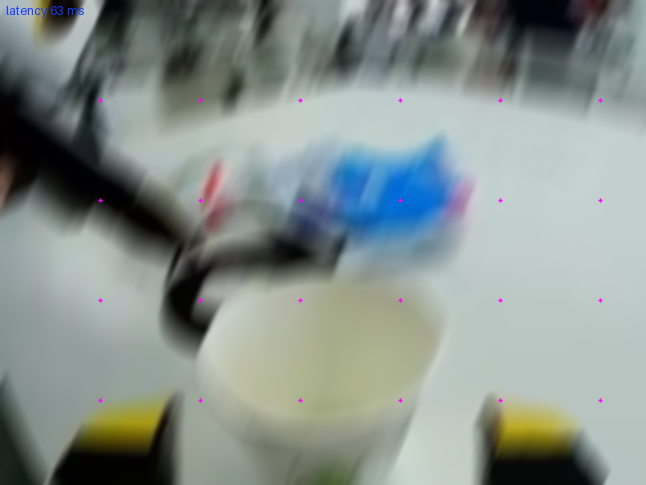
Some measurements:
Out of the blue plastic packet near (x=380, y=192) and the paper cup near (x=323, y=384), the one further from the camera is the blue plastic packet.
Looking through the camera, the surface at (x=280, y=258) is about 291 millimetres away.
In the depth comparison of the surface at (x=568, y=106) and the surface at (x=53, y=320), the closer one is the surface at (x=53, y=320).
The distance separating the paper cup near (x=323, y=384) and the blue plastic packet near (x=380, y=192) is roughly 214 millimetres.
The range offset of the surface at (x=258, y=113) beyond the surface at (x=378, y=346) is 643 millimetres.
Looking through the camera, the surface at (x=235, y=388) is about 117 millimetres away.
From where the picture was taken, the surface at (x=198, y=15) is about 4922 millimetres away.
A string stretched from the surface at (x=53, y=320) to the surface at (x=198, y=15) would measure 5996 millimetres.
